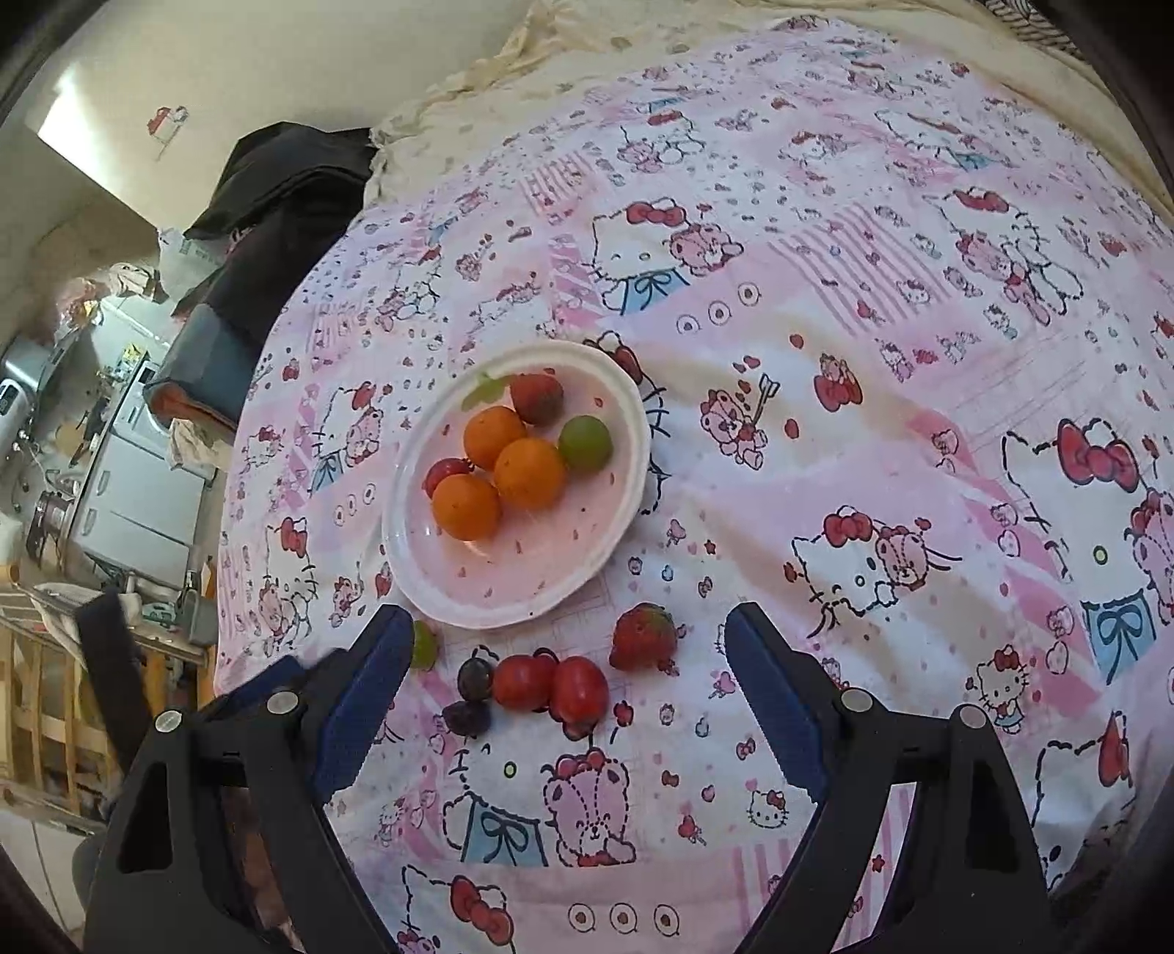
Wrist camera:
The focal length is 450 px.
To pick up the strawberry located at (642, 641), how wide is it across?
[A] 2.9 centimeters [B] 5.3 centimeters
A

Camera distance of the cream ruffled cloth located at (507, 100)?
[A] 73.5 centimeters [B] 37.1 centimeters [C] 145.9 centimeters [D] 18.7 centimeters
A

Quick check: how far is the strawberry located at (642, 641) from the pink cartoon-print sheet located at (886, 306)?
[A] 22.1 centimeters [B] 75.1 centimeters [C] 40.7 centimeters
A

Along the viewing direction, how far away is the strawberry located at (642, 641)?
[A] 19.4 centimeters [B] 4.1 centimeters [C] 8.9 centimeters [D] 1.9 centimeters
A

